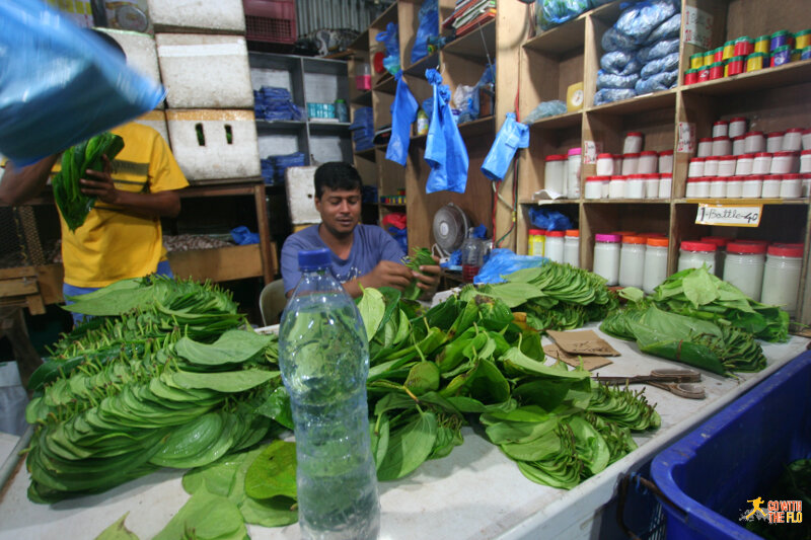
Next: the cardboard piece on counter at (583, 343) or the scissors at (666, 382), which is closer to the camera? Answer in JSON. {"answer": "scissors"}
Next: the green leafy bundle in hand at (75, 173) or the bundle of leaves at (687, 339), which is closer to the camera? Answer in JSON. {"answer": "bundle of leaves"}
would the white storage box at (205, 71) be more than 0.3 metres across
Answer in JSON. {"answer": true}
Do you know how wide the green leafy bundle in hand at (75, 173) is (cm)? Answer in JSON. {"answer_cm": 12.7}
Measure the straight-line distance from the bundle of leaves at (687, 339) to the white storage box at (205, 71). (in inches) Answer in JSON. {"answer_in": 90.7}
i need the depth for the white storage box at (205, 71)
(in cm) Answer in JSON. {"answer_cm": 225.2}
